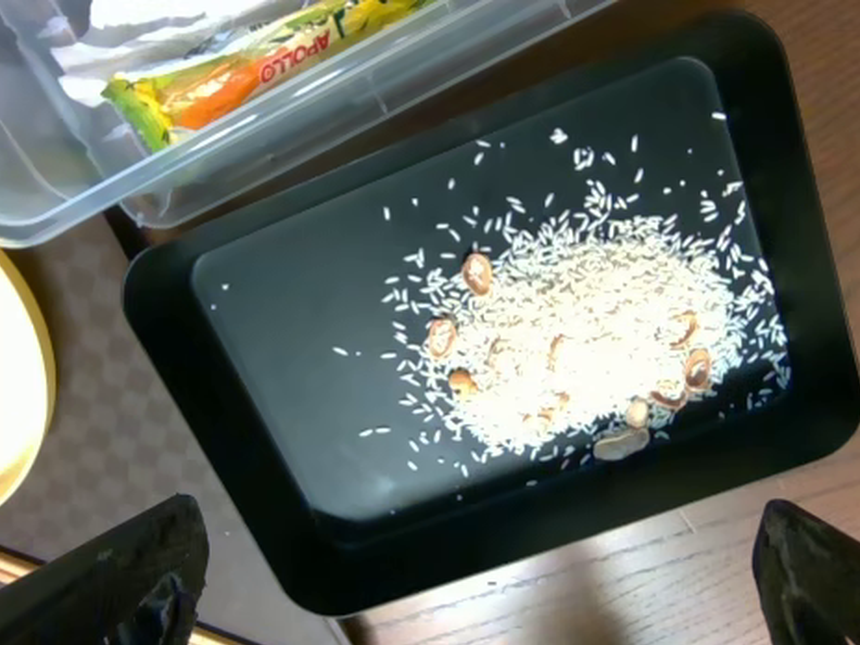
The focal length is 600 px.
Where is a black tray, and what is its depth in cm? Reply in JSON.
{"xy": [256, 388], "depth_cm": 29.1}
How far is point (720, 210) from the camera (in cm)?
26.6
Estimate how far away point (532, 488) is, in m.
0.30
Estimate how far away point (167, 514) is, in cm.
8.5
